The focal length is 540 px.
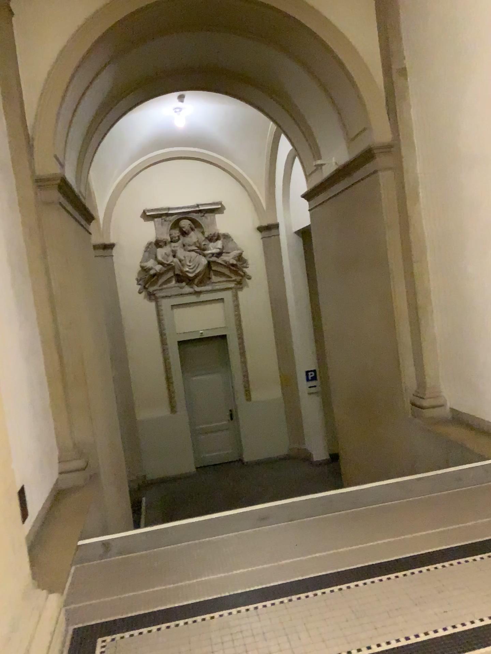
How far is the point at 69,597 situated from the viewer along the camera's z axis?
2.73 metres

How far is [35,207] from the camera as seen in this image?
4.43 metres

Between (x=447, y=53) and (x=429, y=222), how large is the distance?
1.31 metres

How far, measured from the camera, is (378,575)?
2572 mm

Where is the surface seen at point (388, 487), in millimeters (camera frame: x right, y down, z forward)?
(940, 1096, 3539)

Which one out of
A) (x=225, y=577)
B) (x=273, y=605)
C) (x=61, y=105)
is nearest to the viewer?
(x=273, y=605)

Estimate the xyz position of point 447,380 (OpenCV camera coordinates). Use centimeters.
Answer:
(186, 56, 498)

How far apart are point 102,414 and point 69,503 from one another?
39.9 inches

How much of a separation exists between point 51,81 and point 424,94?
3.14 m

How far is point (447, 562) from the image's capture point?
261 cm

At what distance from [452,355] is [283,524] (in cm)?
246

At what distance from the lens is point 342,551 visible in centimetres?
281

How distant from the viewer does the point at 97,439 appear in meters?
4.84

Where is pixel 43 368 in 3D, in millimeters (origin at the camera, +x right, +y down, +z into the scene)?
(-1593, 381, 4309)

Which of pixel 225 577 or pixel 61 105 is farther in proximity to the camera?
pixel 61 105

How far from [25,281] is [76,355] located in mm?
978

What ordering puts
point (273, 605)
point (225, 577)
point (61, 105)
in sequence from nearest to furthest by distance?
point (273, 605) < point (225, 577) < point (61, 105)

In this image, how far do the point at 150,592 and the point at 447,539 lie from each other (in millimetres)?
1523

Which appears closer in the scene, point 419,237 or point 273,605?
point 273,605

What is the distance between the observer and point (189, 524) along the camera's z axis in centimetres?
338

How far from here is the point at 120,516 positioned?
15.5ft

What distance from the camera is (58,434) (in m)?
4.50
